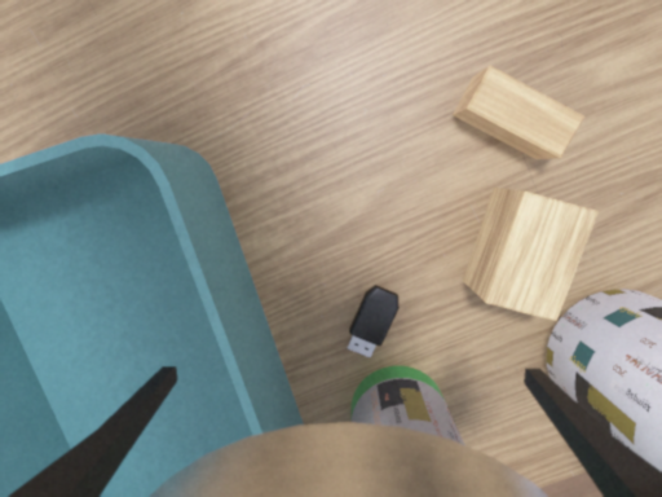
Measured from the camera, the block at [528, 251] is 19.3 cm away.
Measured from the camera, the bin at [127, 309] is 24.3 cm away.
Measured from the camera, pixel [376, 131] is 22.5 cm away.
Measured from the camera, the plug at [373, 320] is 23.4 cm away.
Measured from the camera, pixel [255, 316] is 22.6 cm away.
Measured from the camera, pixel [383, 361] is 24.9 cm away.
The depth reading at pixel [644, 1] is 21.0 cm.
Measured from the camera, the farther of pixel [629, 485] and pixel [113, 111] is pixel [113, 111].
